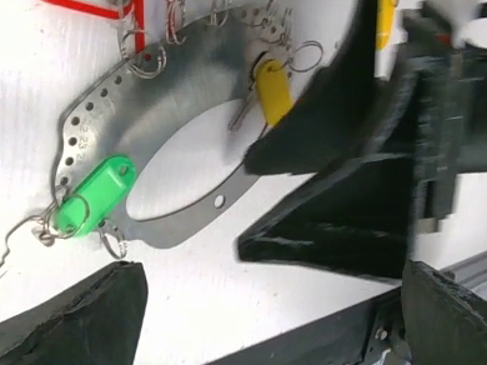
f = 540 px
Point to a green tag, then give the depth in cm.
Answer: (91, 193), 27.0 centimetres
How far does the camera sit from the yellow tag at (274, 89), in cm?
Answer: Looks like 33.8 centimetres.
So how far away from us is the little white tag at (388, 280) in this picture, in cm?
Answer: I can't tell, because I don't see any little white tag.
